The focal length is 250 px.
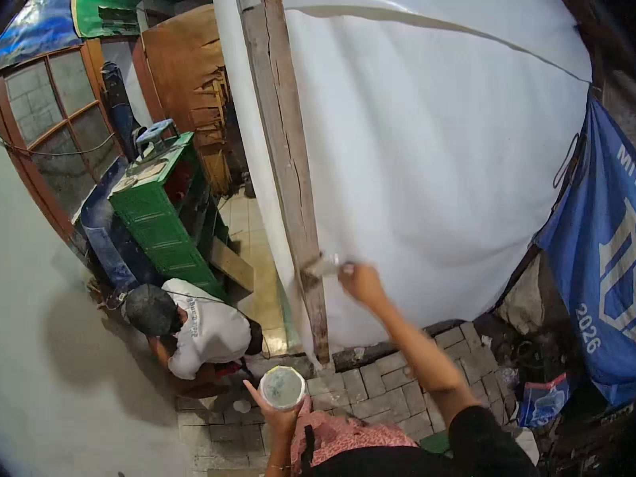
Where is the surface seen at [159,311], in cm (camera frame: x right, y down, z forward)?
(-51.6, 24.0, 65.4)

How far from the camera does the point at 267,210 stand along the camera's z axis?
0.469m

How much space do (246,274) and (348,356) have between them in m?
0.955

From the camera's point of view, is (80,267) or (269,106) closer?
(269,106)

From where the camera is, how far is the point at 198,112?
194.3 centimetres

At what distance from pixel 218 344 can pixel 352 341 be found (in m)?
0.850

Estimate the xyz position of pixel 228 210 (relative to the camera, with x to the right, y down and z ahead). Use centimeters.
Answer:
(-93.7, -30.2, 245.1)

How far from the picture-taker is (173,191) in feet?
3.449

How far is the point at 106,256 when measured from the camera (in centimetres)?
74.7

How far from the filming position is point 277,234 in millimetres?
523

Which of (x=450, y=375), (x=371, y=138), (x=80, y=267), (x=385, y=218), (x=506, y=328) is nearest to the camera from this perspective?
(x=450, y=375)

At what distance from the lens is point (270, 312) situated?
5.337ft

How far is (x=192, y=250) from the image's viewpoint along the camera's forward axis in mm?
1280

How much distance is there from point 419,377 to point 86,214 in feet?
4.415

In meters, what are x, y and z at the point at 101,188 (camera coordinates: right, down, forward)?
(-1.156, -0.278, 0.907)

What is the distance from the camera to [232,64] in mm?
281

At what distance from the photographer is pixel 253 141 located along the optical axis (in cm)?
37.8

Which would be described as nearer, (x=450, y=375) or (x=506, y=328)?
(x=450, y=375)

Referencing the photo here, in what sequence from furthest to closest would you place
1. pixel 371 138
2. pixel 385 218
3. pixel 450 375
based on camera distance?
pixel 385 218 > pixel 371 138 > pixel 450 375

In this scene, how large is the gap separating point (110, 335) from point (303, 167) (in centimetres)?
110.6

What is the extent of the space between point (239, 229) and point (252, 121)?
1.975m

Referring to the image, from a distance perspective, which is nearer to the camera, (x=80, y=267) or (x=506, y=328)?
(x=80, y=267)

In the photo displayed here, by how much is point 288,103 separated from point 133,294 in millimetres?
749
